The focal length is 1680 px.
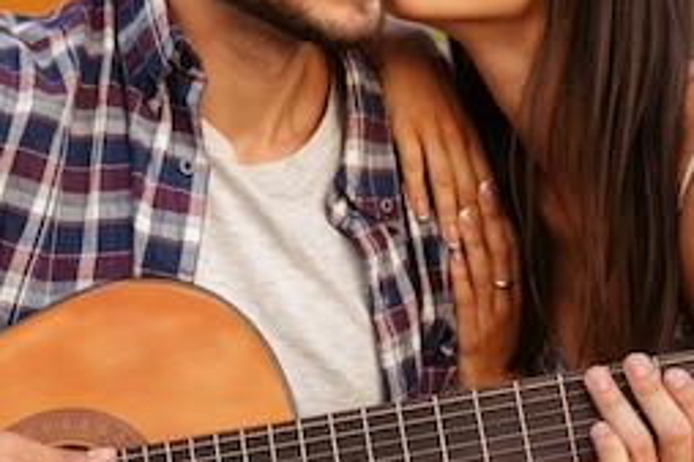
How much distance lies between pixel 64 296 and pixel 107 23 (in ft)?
1.35

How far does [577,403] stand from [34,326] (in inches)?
26.3

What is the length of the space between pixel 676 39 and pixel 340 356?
0.63m

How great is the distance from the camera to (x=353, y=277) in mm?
2341

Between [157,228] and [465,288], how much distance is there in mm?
437

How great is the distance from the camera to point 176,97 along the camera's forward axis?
2317mm

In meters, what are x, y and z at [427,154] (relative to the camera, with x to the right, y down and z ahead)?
(0.11, -0.11, 2.40)

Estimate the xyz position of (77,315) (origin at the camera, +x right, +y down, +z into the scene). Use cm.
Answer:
(-32, 10, 207)

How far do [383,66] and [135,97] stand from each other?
0.40 meters

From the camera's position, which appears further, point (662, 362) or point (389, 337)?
point (389, 337)

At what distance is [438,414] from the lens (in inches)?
75.3

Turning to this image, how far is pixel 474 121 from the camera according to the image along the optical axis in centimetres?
252

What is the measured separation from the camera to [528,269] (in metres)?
2.38

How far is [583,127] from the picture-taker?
2251 mm

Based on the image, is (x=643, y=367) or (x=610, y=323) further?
(x=610, y=323)

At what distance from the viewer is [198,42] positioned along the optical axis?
7.83ft

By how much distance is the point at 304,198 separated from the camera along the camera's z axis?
2.36 metres

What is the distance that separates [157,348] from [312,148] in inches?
18.1

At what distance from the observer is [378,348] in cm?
231

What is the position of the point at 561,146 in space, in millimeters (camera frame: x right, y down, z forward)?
(297, -117, 2318)

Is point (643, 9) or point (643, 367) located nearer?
point (643, 367)
